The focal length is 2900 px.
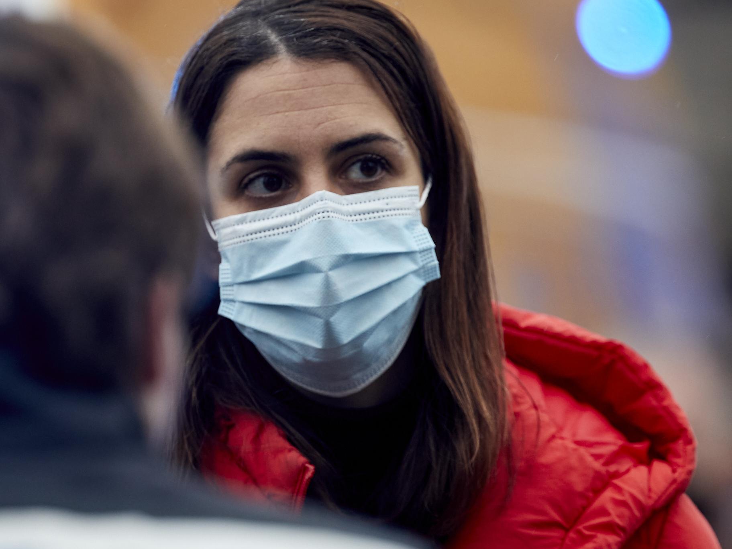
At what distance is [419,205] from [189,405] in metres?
0.50

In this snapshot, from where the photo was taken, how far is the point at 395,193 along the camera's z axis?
15.2 feet

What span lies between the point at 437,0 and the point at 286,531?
12.2 m

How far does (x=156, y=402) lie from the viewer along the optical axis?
285 cm

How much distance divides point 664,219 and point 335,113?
19.0m

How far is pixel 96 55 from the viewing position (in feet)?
9.46

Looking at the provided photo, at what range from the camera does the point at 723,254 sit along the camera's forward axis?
51341 mm

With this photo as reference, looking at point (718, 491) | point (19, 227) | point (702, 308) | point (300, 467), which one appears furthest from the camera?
point (702, 308)

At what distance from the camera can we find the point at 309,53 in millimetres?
4596

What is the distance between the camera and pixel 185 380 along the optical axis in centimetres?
466

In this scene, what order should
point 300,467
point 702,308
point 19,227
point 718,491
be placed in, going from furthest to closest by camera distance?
point 702,308, point 718,491, point 300,467, point 19,227

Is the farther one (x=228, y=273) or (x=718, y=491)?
(x=718, y=491)

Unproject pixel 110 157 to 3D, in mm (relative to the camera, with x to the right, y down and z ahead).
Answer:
(-242, -111, 2736)

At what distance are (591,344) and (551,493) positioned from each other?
0.43 m

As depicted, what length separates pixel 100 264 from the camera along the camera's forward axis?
8.80 feet

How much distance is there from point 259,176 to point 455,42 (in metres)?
10.4

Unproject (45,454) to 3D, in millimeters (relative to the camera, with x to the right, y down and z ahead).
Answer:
(-297, 166, 2683)

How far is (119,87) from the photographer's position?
112 inches

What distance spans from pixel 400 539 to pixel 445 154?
213cm

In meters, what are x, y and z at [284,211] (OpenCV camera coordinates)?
(-0.13, -0.10, 4.54)

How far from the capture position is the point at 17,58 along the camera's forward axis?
2.82 metres

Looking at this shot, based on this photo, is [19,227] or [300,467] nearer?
[19,227]

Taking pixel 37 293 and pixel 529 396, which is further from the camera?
pixel 529 396
